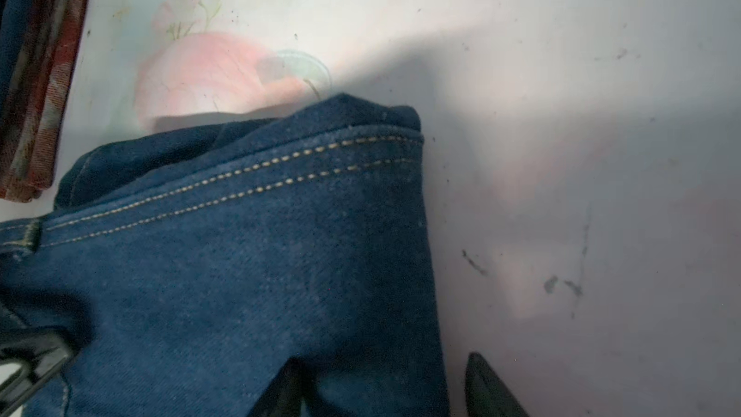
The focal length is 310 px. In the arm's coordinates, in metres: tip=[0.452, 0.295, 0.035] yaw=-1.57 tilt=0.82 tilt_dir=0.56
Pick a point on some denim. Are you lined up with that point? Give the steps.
Denim: at (228, 248)
Spot straight below the gripper: (376, 372)
Error right in the picture ≈ -0.037 m
Error up in the picture ≈ 0.034 m
Picture right, in the arm's axes = (cos(yaw), sin(yaw)) = (cos(-1.57), sin(-1.57)) = (0.001, -1.000)
Picture up, in the arm's axes = (-sin(yaw), cos(yaw)) = (1.000, 0.001)
Move = error right · picture right + error up · picture up = -0.037 · (0.001, -1.000) + 0.034 · (1.000, 0.001) = (0.034, 0.037) m
New position = tip + move = (0.452, 0.295) + (0.034, 0.037) = (0.486, 0.332) m
Distance to move = √(0.034² + 0.037²) = 0.050 m
Lined up (within 0.02 m)? 0.050 ≥ 0.02, so no
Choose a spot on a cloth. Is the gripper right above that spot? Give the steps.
Cloth: at (19, 166)
Spot straight below the gripper: (376, 372)
Error right in the picture ≈ -0.350 m
Error up in the picture ≈ 0.109 m
Picture right, in the arm's axes = (cos(yaw), sin(yaw)) = (cos(-1.57), sin(-1.57)) = (0.001, -1.000)
Picture up, in the arm's axes = (-sin(yaw), cos(yaw)) = (1.000, 0.001)
Move = error right · picture right + error up · picture up = -0.350 · (0.001, -1.000) + 0.109 · (1.000, 0.001) = (0.109, 0.350) m
New position = tip + move = (0.452, 0.295) + (0.109, 0.350) = (0.561, 0.645) m
Distance to move = √(0.109² + 0.350²) = 0.367 m
Lined up (within 0.02 m)? 0.367 ≥ 0.02, so no
